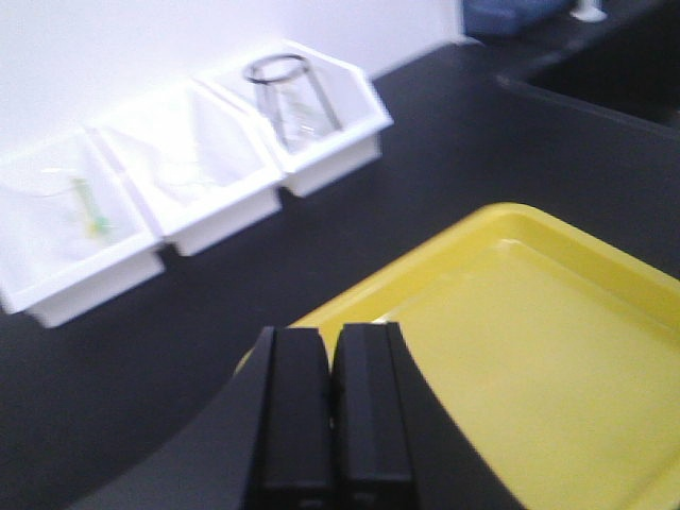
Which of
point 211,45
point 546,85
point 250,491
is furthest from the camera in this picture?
point 546,85

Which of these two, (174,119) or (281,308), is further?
(174,119)

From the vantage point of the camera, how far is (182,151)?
29.80 inches

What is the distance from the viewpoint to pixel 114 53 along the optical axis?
2.187 feet

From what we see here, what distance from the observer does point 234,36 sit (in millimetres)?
741

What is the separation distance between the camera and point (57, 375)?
507mm

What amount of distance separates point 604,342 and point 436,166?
1.006ft

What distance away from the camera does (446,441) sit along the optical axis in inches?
3.10

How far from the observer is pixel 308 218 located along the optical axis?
0.62 m

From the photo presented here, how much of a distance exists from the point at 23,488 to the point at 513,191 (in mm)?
540

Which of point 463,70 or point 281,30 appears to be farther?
point 463,70

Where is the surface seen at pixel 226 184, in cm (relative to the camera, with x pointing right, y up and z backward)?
(-14.0, 6.5, -71.2)

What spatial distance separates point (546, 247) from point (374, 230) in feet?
0.58

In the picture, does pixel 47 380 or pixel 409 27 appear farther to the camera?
pixel 409 27

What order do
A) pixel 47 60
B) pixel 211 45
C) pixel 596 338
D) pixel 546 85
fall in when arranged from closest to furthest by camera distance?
pixel 596 338, pixel 47 60, pixel 211 45, pixel 546 85

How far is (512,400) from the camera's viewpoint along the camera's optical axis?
39.4cm

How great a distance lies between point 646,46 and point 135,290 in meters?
0.93

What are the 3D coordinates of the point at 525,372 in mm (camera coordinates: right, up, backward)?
(151, -109, -409)

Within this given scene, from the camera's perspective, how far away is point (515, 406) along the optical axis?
38.9cm

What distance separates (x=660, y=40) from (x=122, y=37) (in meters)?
0.90

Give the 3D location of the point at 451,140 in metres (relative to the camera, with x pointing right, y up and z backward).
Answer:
(0.160, 0.121, -0.696)

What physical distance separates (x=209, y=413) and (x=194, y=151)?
717 mm

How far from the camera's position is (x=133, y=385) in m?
0.48
